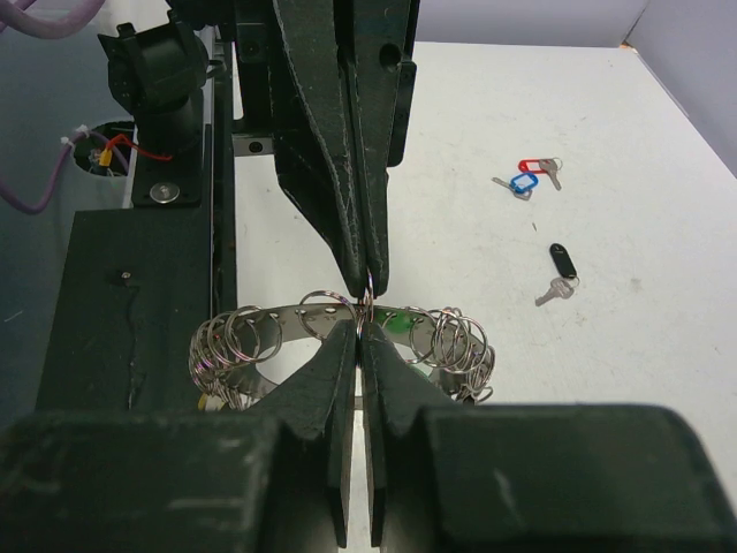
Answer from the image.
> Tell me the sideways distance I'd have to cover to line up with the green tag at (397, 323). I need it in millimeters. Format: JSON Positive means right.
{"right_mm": 15}
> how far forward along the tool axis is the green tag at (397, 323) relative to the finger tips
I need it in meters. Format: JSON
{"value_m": 0.018}
